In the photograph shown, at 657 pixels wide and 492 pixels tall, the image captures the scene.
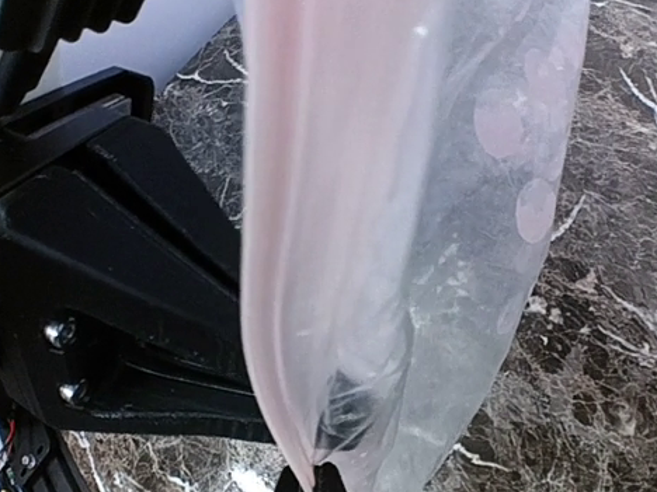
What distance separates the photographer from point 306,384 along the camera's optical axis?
86mm

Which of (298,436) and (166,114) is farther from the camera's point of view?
(166,114)

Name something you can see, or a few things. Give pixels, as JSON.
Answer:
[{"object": "bag", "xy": [435, 184]}]

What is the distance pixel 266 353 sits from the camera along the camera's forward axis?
8.0 centimetres

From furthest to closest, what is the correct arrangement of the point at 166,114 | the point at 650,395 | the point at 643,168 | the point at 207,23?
the point at 207,23 → the point at 166,114 → the point at 643,168 → the point at 650,395

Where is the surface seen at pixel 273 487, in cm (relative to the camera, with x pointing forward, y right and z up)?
(28.3, -3.5, -15.6)

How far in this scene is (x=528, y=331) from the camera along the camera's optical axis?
0.872 feet

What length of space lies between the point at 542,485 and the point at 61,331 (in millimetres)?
249

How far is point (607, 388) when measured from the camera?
0.232 meters

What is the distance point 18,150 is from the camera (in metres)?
0.080

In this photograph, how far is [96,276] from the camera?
0.235 ft

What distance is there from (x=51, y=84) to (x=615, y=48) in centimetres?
39.3

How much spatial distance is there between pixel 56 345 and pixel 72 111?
60 millimetres

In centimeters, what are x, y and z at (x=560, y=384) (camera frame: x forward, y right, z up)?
(24.5, 13.3, -7.9)

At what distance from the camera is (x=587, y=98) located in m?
0.314

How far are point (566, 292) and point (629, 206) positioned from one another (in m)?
0.074

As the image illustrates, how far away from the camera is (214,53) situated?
0.538 meters

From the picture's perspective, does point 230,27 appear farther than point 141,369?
Yes
